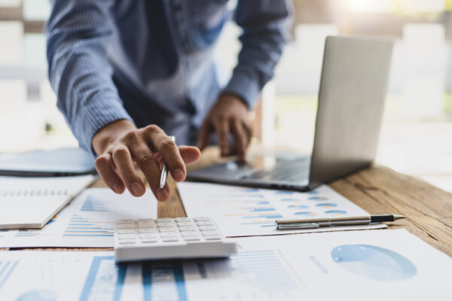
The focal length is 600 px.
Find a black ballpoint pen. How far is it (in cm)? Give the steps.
Pixel: (334, 220)
Edge pixels: (275, 223), (404, 217)
Size in pixels = sqrt((404 - 275)^2 + (223 - 217)^2) = 129 px
Real size ≈ 15.1 cm
Depth = focal length * real size / size in pixels = 600 * 15.1 / 129 = 70.2 cm
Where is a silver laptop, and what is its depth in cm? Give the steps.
Pixel: (332, 123)
Edge pixels: (263, 186), (392, 43)
Size in pixels = sqrt((392 - 263)^2 + (186 - 43)^2) = 193 px
Real size ≈ 29.3 cm
Depth = focal length * real size / size in pixels = 600 * 29.3 / 193 = 91.1 cm
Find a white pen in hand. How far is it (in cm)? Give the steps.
Pixel: (165, 168)
Edge pixels: (161, 187), (172, 135)
Size in pixels = sqrt((172 - 161)^2 + (187 - 135)^2) = 53 px
Real size ≈ 6.5 cm
Depth = focal length * real size / size in pixels = 600 * 6.5 / 53 = 73.6 cm
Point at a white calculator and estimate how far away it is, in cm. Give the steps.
Pixel: (170, 238)
Edge pixels: (114, 238), (235, 243)
Size in pixels = sqrt((235 - 114)^2 + (243 - 238)^2) = 121 px
Real size ≈ 12.3 cm
Depth = focal length * real size / size in pixels = 600 * 12.3 / 121 = 61.0 cm
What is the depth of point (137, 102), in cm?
129.3
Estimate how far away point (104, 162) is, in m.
0.748
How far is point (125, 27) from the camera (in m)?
1.159
